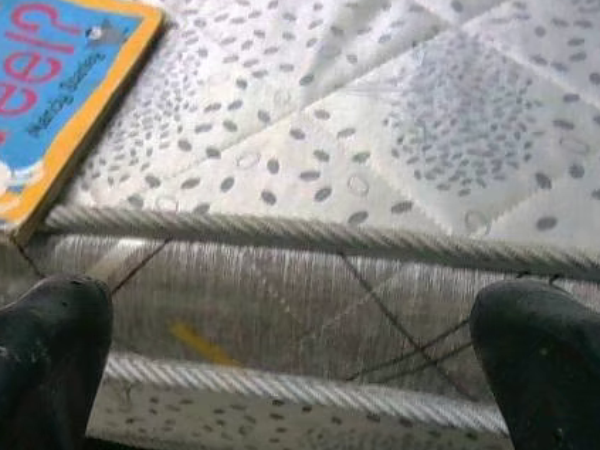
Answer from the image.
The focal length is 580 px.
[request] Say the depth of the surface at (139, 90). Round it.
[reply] 29 centimetres.
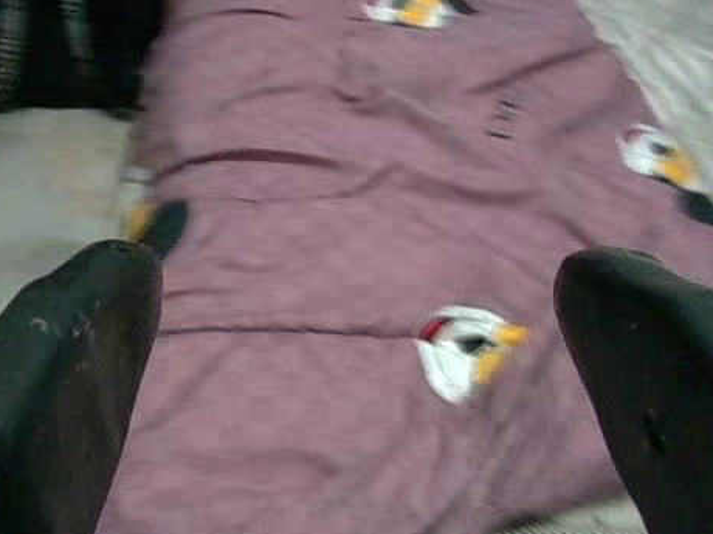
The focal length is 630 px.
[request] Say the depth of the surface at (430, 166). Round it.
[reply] 52 centimetres.
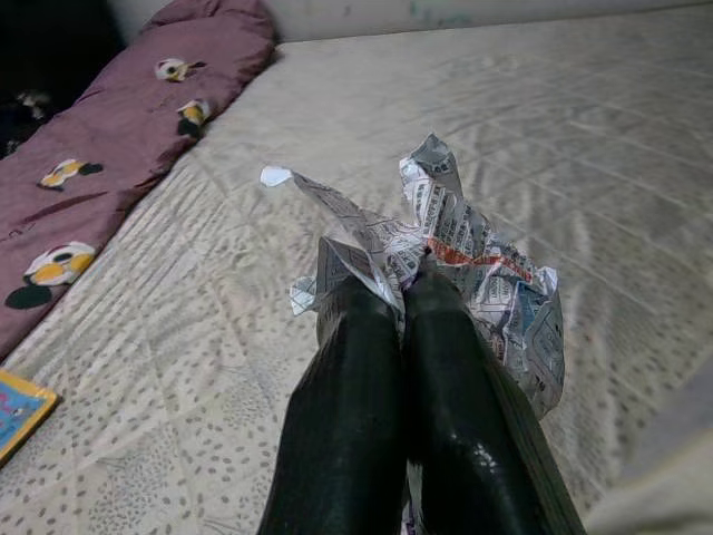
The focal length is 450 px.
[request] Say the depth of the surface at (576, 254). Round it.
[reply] 56 centimetres.
